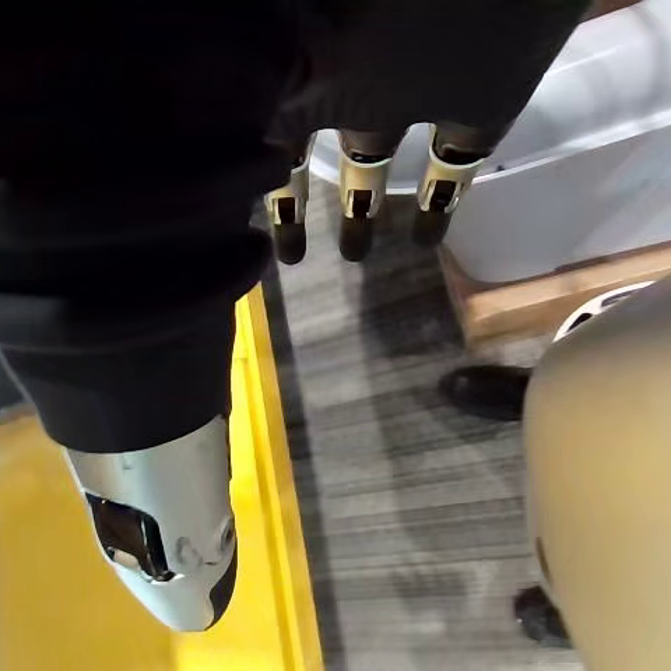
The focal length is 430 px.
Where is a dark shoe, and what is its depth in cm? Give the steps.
Position in the image: (488, 392)
Opposite edges: (482, 417), (486, 365)
Size in pixels = sqrt((486 - 482)^2 + (417 - 365)^2) = 52 px
Physical size ≈ 6.7 cm
Depth = focal length * physical size / size in pixels = 430 * 6.7 / 52 = 55.4 cm
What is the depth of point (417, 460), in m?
0.582
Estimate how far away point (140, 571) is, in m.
0.072
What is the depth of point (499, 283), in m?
0.404
